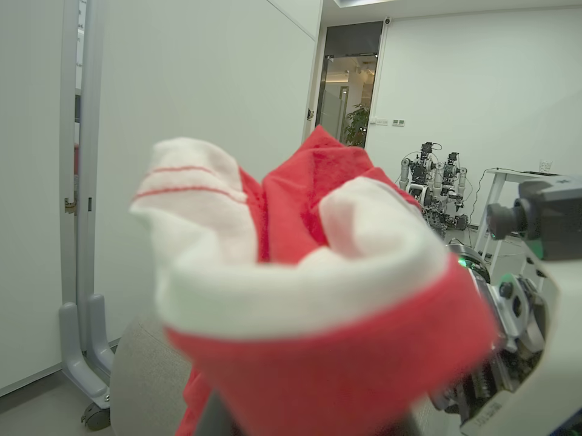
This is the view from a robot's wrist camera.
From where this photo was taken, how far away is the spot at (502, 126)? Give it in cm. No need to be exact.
That's 339 centimeters.
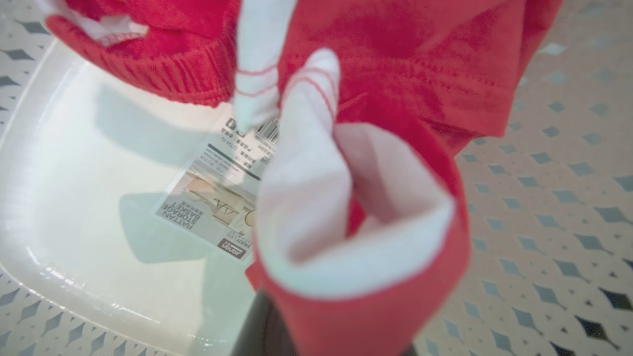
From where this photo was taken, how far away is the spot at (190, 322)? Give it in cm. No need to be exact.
That's 16 centimeters.
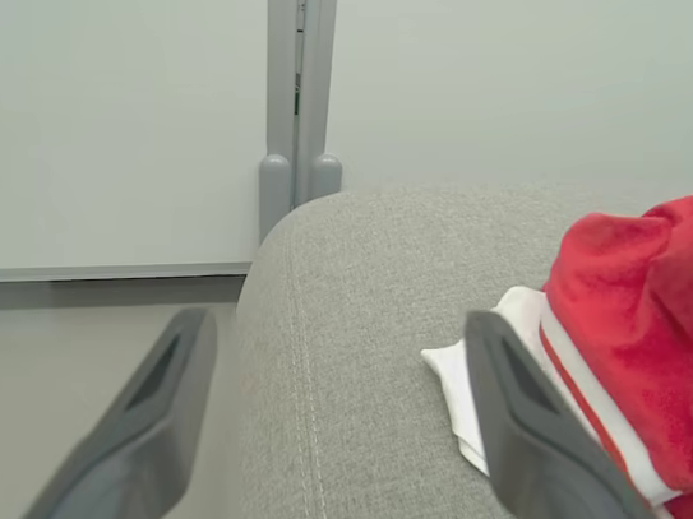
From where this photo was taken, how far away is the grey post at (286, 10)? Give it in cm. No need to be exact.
That's 70 centimeters.
